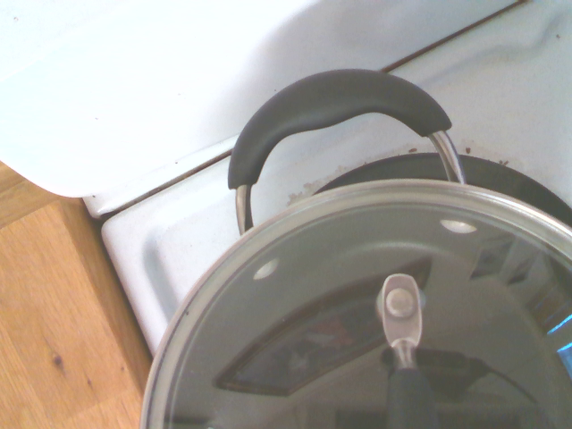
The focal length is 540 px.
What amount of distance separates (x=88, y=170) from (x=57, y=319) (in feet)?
0.298

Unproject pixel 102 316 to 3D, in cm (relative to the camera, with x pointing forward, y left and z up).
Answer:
(30.9, 10.5, -6.1)

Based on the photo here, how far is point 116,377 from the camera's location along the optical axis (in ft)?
1.000

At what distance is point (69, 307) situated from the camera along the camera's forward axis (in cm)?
31.1

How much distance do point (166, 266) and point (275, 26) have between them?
15.1cm

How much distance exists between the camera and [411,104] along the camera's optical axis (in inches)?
8.17

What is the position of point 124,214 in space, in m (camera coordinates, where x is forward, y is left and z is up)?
(0.324, 0.097, -0.003)

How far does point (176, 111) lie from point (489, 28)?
0.584 feet

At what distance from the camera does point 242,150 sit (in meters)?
0.213

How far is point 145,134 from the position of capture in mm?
277

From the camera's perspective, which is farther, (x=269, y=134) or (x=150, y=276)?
(x=150, y=276)

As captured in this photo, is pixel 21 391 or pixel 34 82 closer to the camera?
pixel 34 82

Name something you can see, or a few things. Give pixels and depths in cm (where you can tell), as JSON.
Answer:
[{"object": "glass lid", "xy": [373, 315]}, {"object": "pot", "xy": [336, 107], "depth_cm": 20.5}]

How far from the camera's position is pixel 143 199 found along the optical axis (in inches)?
12.93

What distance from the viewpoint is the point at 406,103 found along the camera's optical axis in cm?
20.7

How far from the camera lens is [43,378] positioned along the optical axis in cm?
30.9

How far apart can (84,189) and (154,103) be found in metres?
0.072

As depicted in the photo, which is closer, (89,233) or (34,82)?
(34,82)
